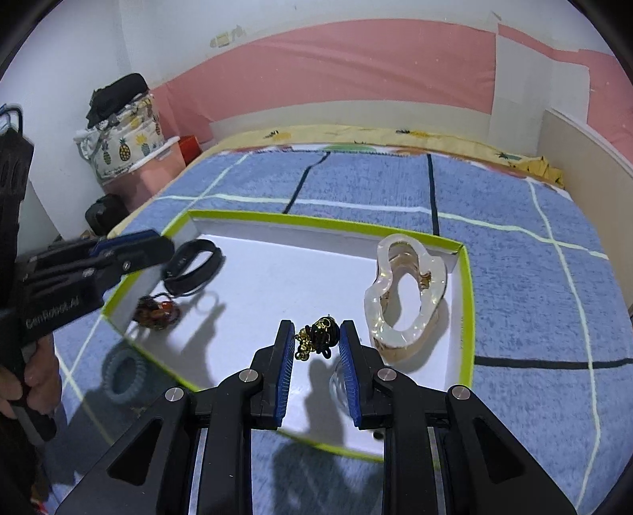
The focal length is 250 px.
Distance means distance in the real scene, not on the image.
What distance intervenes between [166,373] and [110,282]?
3.54 inches

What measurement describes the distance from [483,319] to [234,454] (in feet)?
0.582

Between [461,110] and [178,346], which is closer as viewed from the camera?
[178,346]

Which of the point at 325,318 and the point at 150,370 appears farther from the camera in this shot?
the point at 150,370

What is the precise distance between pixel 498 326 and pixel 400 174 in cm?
21.3

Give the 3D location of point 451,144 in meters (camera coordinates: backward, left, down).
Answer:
(-0.975, -0.654, -0.554)

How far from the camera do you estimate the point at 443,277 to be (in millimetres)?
128

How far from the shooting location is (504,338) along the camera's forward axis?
13.3 centimetres

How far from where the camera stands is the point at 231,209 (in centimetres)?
29.0

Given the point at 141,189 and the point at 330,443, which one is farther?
the point at 141,189

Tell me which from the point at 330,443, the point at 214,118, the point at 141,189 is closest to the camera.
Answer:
the point at 330,443

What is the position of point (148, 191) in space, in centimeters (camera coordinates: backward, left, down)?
(-110.0, 92.8, -37.7)

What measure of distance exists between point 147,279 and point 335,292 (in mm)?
187

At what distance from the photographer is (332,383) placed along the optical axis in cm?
13.4

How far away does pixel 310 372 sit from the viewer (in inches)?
5.58

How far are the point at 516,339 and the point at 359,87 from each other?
4.211 feet

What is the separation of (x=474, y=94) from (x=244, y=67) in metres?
1.252

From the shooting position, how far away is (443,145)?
3.193 feet

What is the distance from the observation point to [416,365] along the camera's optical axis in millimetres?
134

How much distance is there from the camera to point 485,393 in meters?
0.111

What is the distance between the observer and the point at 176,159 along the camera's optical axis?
1.230 metres

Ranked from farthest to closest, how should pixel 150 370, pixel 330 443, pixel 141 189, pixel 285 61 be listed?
pixel 141 189
pixel 285 61
pixel 150 370
pixel 330 443

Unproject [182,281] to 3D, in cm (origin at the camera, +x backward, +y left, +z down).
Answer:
(-19.2, 11.7, 2.0)
